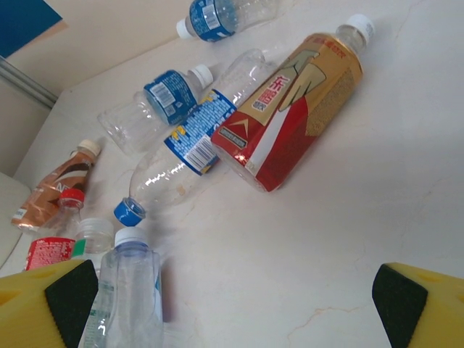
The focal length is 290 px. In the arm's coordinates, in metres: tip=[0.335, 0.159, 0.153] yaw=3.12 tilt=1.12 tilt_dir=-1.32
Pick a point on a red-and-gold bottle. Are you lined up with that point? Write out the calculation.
Red-and-gold bottle: at (290, 116)
Where the gripper would land if lowered straight down: (333, 320)
Error right in the image ≈ 0.006 m, ignoring height (the point only appears left of the landing spot because of the viewpoint)
Error up in the image ≈ 0.142 m
Image right, in the arm's axes = (cos(yaw), sin(yaw)) = (cos(3.12), sin(3.12)) = (-1.000, 0.022)
Image up, in the arm's axes = (-sin(yaw), cos(yaw)) = (-0.022, -1.000)
Move = error right · image right + error up · image up = 0.006 · (-1.000, 0.022) + 0.142 · (-0.022, -1.000) = (-0.009, -0.142) m
New position = tip + move = (0.335, 0.159) + (-0.009, -0.142) = (0.326, 0.017) m
Distance to move = √((-0.009)² + (-0.142)²) = 0.142 m
Lined up (within 0.02 m)? 0.142 ≥ 0.02, so no
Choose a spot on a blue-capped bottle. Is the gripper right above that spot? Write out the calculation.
Blue-capped bottle: at (185, 148)
Where the gripper would land if lowered straight down: (333, 320)
Error right in the image ≈ -0.103 m
Error up in the image ≈ 0.153 m
Image right, in the arm's axes = (cos(yaw), sin(yaw)) = (cos(3.12), sin(3.12)) = (-1.000, 0.022)
Image up, in the arm's axes = (-sin(yaw), cos(yaw)) = (-0.022, -1.000)
Move = error right · image right + error up · image up = -0.103 · (-1.000, 0.022) + 0.153 · (-0.022, -1.000) = (0.100, -0.155) m
New position = tip + move = (0.335, 0.159) + (0.100, -0.155) = (0.435, 0.004) m
Distance to move = √(0.100² + (-0.155)²) = 0.184 m
Lined up (within 0.02 m)? 0.184 ≥ 0.02, so no
